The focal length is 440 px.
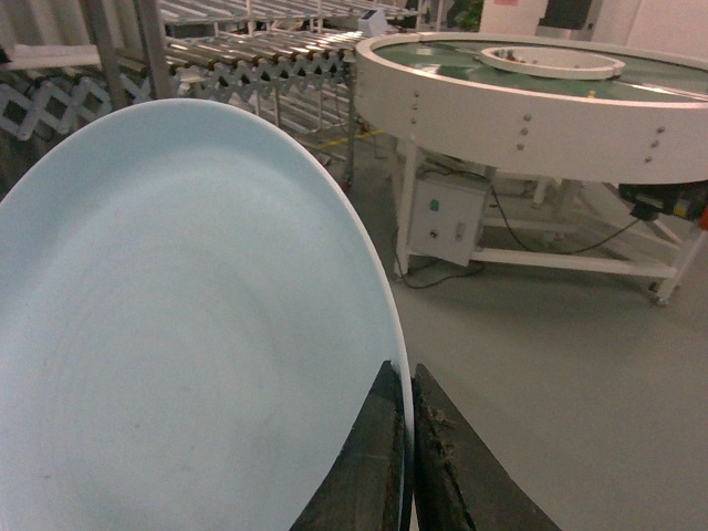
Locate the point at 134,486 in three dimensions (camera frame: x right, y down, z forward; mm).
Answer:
(-66, 61, 129)

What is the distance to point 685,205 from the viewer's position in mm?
1581

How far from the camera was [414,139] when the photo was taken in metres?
1.59

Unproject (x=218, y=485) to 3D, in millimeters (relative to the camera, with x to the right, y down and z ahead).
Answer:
(-39, 57, 120)

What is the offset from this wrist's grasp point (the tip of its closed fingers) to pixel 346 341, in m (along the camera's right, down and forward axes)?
(-0.012, -0.008, 0.002)

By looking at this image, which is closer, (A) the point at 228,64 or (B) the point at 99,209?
(B) the point at 99,209

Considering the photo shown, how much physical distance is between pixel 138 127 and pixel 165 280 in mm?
48

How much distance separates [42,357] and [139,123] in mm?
86

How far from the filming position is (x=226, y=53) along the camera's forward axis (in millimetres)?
2027

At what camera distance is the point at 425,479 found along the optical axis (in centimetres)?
7.8

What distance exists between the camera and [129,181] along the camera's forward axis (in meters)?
0.15

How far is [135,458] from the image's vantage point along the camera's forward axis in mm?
132

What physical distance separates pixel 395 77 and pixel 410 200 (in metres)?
0.45

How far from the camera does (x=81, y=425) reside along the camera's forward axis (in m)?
0.14

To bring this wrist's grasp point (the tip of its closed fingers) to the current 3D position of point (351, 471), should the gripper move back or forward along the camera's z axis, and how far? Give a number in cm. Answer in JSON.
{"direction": "back", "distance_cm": 3.4}

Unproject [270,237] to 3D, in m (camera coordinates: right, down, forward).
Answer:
(-0.026, -0.011, 0.127)

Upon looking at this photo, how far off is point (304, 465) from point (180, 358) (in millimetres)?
55

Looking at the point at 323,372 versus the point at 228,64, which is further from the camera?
the point at 228,64

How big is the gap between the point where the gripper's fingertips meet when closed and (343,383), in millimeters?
13

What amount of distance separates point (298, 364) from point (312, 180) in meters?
0.05

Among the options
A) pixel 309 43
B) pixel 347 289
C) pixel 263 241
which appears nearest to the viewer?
pixel 347 289

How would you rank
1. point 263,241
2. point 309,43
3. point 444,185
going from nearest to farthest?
point 263,241
point 444,185
point 309,43

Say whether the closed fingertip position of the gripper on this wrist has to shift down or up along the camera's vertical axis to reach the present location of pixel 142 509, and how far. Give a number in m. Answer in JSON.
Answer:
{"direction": "down", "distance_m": 0.044}

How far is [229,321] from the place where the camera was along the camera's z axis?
13.0 centimetres

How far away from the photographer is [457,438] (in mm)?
74
